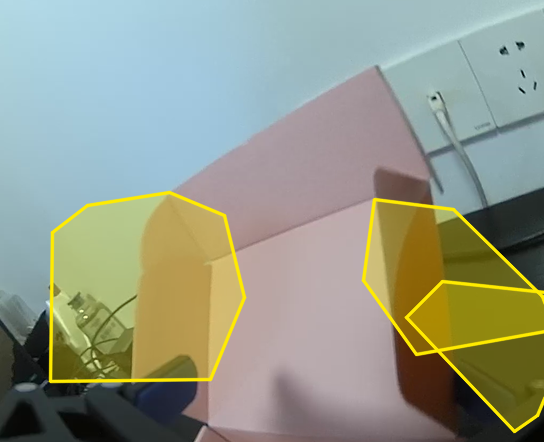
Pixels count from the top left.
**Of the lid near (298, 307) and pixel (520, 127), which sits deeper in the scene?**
pixel (520, 127)

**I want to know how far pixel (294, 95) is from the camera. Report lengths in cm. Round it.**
38

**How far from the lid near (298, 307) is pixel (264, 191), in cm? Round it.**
6

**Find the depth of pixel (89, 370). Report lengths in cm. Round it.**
68

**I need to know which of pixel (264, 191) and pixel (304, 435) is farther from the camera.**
pixel (264, 191)

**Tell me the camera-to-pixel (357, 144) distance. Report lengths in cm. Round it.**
16

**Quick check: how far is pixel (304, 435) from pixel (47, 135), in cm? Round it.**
57

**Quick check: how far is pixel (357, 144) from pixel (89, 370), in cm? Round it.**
73

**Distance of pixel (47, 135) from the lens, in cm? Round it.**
53

